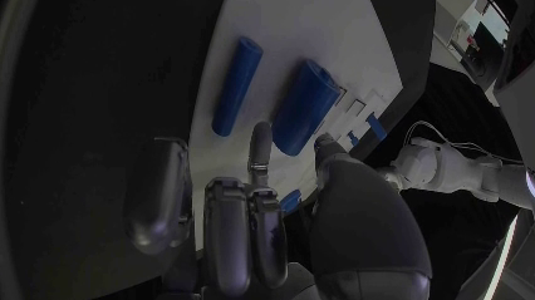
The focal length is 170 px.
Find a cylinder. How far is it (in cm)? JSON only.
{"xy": [313, 92], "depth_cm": 10.7}
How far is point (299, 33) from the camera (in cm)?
9.4
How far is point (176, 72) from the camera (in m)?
0.073
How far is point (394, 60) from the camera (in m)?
0.193
